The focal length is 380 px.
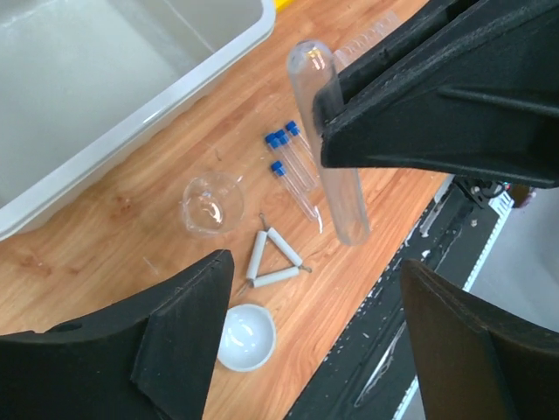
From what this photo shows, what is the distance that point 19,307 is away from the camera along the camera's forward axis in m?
0.343

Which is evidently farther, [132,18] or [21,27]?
[132,18]

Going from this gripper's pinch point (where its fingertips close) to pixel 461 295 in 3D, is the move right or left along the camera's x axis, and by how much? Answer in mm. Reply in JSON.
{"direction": "right", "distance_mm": 35}

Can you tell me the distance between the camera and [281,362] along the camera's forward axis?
1.348ft

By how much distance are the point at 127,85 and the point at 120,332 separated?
1.281ft

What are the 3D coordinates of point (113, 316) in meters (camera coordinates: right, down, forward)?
(-0.036, 0.023, 0.086)

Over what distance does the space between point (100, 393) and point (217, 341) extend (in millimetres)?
69

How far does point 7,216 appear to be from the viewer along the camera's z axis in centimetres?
22.8

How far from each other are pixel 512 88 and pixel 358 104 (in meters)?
0.045

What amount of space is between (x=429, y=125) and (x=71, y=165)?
0.722 ft

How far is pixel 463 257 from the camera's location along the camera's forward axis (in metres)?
0.528

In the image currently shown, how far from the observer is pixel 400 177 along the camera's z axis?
518 millimetres

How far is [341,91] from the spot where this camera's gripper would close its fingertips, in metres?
0.068

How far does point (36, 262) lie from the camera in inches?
13.91

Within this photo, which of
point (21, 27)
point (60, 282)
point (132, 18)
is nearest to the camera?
point (60, 282)

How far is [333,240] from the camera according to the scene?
1.513 ft

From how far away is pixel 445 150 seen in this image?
0.112m

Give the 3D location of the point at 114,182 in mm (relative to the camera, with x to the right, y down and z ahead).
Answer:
(-162, -27, 389)

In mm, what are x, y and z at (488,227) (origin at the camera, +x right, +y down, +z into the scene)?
(327, 27, 559)

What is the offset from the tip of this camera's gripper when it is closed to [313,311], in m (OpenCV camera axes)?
(0.026, 0.098, 0.286)

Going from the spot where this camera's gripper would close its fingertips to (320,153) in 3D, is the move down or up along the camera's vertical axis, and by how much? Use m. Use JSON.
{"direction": "up", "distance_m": 0.036}

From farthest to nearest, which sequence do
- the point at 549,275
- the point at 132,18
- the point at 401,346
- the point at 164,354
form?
1. the point at 549,275
2. the point at 401,346
3. the point at 132,18
4. the point at 164,354

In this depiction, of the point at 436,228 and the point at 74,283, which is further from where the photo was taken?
the point at 436,228

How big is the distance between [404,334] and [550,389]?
1.505 feet

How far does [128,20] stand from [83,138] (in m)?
0.142

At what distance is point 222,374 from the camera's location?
1.273 feet

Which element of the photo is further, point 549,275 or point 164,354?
point 549,275
